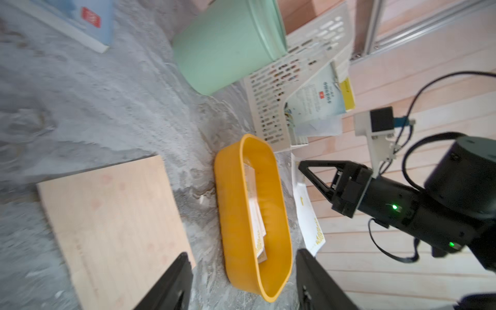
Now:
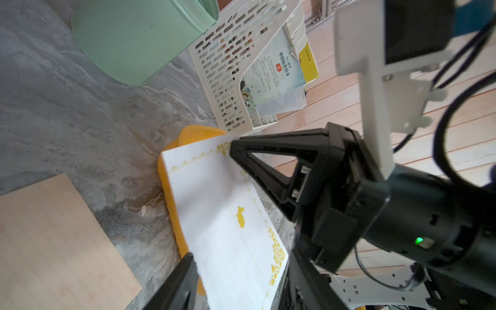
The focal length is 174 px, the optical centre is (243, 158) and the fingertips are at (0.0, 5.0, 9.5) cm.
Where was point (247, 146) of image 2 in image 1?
[309, 163]
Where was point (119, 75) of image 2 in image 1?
[198, 85]
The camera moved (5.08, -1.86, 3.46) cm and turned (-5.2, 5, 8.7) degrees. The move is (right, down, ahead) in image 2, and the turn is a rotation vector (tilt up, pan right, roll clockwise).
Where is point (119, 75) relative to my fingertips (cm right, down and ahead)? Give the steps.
In image 1: (198, 85)
Lens distortion: small
With the camera's turn undone = (198, 85) rotated by (5.2, -5, -8.7) degrees = (166, 73)
Disparity in x = 166 - 119 = 47 px
Pixels from centre = 166 - 243 = -77 px
Depth = (focal length · move right - pixels from centre · move ahead) / disparity = (174 · 5.08 - (-77) · 3.46) / 47 = (883.92 - (-266.42)) / 47 = 1150.34 / 47 = 24.5 cm
Right of the camera ≈ -17.4 cm
Down from the camera ≈ -11.0 cm
From the fingertips = (right, down, depth) - fingertips = (-17.4, -11.0, 24.5) - (0.0, 5.0, 9.5) = (-17.4, -16.0, 15.0) cm
Would the fingertips close on that exact spot? no
